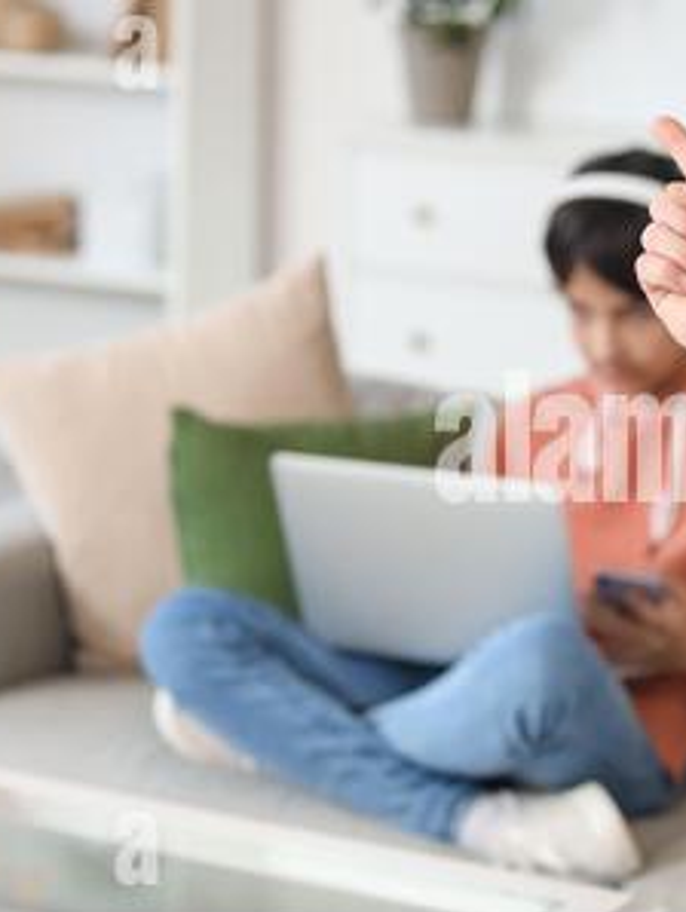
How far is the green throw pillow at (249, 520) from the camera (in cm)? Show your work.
Edges: (171, 425), (467, 425)
Real size ≈ 26.4 cm
Apparent size = 467 − 171 = 296 px
Focal length ≈ 3640 px
Depth = focal length × real size / apparent size = 3640 × 26.4 / 296 = 324.6 cm
